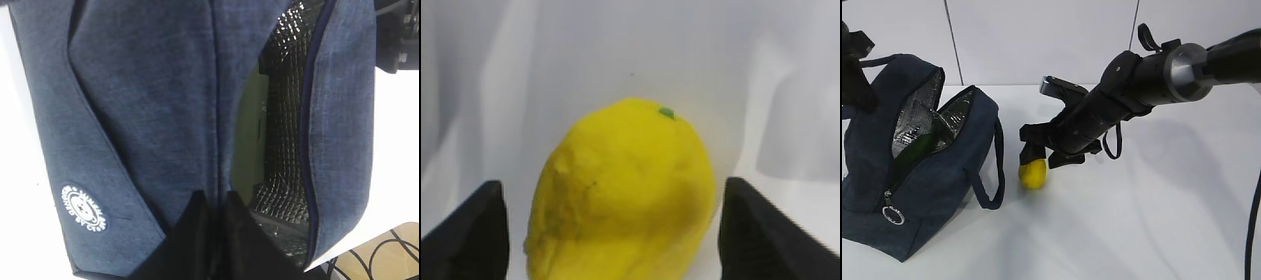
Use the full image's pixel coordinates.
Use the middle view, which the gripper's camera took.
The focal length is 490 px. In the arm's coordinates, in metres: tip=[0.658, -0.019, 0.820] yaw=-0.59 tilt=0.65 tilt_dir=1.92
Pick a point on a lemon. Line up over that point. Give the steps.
Lemon: at (620, 212)
Going straight down, the gripper lands at: (613, 211)
Offset right in the image: about 0.001 m
Offset up in the image: about -0.001 m
Image right, in the arm's axes = (cos(yaw), sin(yaw)) = (cos(-0.59), sin(-0.59)) = (0.831, -0.556)
Image up, in the arm's axes = (-sin(yaw), cos(yaw)) = (0.556, 0.831)
Move = offset right * image right + offset up * image up = 0.001 * (0.831, -0.556) + (-0.001) * (0.556, 0.831) = (0.000, -0.001) m
Goal = tip + move = (0.658, -0.019) + (0.000, -0.001) = (0.658, -0.020) m
Distance to move = sqrt(0.000^2 + (-0.001)^2) = 0.001 m
Already lined up (within 0.02 m)? 0.001 < 0.02, so yes
